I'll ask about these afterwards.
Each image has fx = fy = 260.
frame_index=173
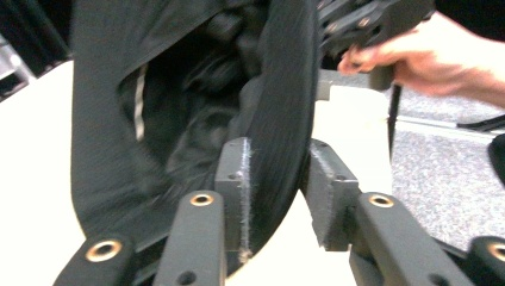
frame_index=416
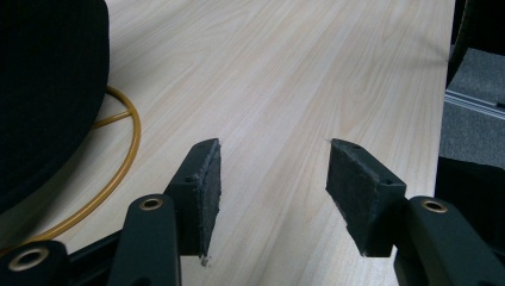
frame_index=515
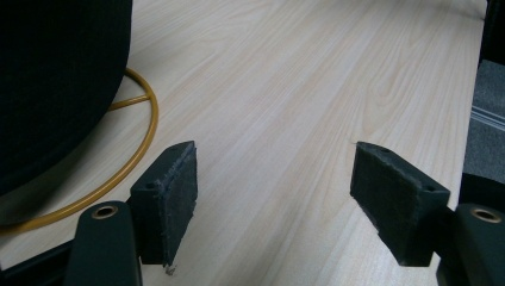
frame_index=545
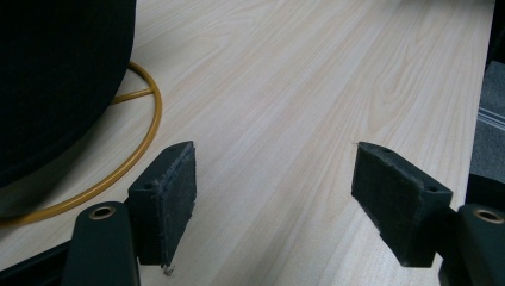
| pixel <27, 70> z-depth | 10.9cm |
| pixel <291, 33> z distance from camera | 27.3cm |
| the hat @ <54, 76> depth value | 12.1cm |
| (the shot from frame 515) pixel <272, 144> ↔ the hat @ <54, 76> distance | 13.3cm |
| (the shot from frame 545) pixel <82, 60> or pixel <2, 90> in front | Pixel <2, 90> |
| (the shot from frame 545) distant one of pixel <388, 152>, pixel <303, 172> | Pixel <303, 172> |
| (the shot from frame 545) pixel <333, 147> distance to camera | 18.7cm |
